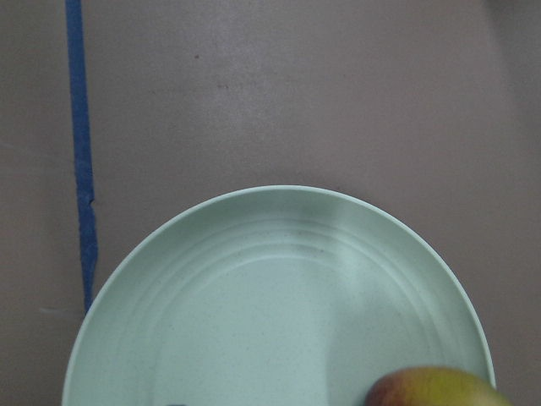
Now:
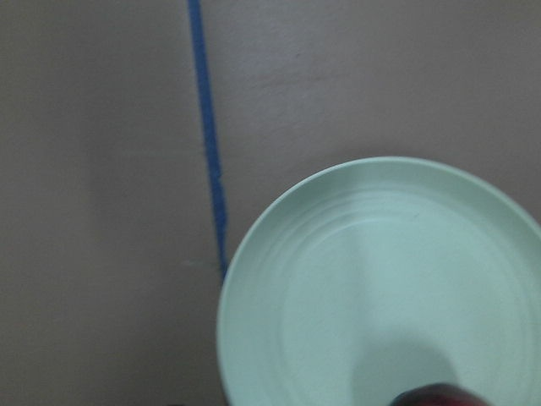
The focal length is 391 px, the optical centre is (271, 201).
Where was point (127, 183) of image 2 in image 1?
out of view
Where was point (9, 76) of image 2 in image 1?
out of view
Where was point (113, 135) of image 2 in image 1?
out of view
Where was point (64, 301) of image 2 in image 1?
out of view
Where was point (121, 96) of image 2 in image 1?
out of view
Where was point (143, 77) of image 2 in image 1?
out of view
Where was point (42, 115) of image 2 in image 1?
out of view
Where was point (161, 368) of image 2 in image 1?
out of view
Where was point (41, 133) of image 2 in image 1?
out of view
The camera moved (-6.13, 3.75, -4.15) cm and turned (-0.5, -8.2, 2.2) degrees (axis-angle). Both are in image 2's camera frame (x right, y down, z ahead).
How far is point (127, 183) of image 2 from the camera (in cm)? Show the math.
Match in image 1: out of view, so can't triangulate
Depth by eye ~ 28.9 cm
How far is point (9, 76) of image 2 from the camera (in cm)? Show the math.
Match in image 1: out of view, so can't triangulate
Depth by eye ~ 30.6 cm
